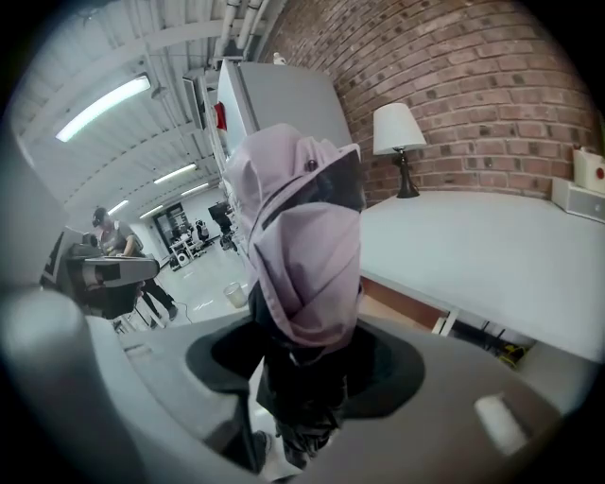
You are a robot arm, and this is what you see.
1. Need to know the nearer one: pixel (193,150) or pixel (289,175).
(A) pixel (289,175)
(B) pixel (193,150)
A
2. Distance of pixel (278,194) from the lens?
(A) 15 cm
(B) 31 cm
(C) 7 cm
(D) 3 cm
C
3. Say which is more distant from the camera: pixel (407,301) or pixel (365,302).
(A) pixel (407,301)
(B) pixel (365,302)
B
